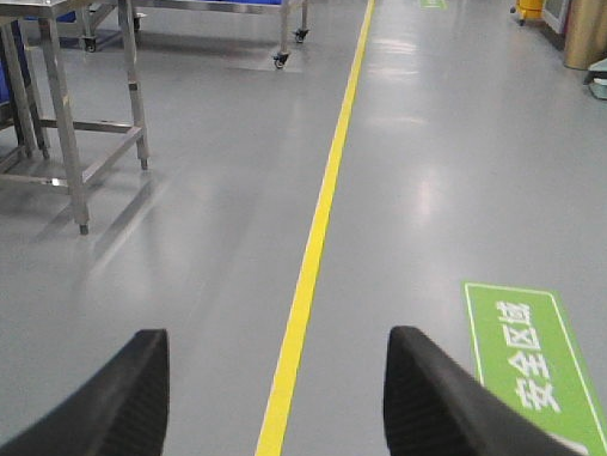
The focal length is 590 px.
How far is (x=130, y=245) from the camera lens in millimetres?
2046

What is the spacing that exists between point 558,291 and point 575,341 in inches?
9.60

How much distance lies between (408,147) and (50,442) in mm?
2915

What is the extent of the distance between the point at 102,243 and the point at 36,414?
0.764m

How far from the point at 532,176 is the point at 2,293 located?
2167 millimetres

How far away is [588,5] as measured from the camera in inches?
158.26

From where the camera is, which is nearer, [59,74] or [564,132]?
[59,74]

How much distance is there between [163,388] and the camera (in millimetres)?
111

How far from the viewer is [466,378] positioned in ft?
0.314

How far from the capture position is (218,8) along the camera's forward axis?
12.981 feet

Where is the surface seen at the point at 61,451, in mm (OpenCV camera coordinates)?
(-30, 28, 73)

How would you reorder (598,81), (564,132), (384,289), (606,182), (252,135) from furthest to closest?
(598,81), (564,132), (252,135), (606,182), (384,289)

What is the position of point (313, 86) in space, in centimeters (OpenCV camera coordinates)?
(6.3, -88.2, 369.1)

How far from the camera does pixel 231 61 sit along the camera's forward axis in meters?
4.114

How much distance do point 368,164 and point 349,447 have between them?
1.572m

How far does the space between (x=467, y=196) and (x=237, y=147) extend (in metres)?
1.086

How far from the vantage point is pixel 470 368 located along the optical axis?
63.49 inches

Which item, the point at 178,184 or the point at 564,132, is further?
the point at 564,132

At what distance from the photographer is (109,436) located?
0.259 ft

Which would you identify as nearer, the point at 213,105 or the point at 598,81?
the point at 213,105

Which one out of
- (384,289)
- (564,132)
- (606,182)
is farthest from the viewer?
(564,132)

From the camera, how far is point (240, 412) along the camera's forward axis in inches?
56.47

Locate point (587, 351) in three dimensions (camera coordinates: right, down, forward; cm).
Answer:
(78.7, 34.2, 169.6)
